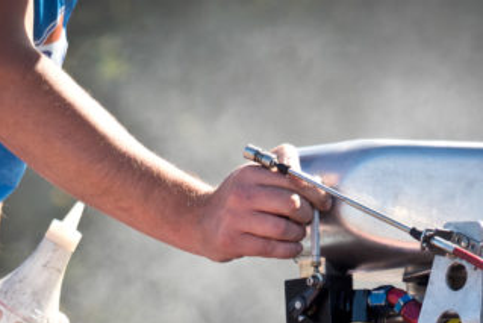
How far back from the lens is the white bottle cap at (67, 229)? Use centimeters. 175.3 cm
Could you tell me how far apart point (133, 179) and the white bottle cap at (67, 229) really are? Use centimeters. 31.5 cm
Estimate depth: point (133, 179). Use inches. 57.0 in
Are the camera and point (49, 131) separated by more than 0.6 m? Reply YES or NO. YES
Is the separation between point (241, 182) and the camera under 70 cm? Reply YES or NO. NO
